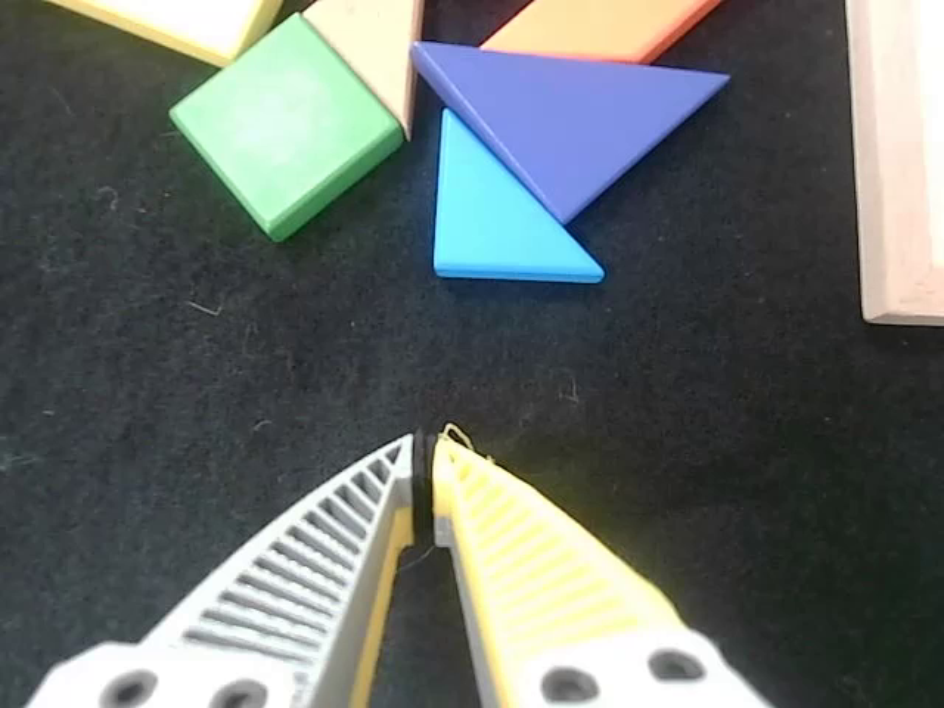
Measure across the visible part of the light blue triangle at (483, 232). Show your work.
True size ≈ 2.6 cm
Endpoints: (438, 276), (527, 190)
Size in pixels = √((527 − 438)² + (276 − 190)²) = 124 px
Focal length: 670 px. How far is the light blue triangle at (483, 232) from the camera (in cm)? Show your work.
Depth = focal length × true size ÷ size in pixels = 670 × 2.6 ÷ 124 = 14.0 cm
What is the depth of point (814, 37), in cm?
14.7
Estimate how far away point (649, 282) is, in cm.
14.0
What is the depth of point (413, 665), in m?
0.134
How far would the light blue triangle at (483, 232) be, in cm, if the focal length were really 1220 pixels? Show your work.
Depth = focal length × true size ÷ size in pixels = 1220 × 2.6 ÷ 124 = 25.6 cm
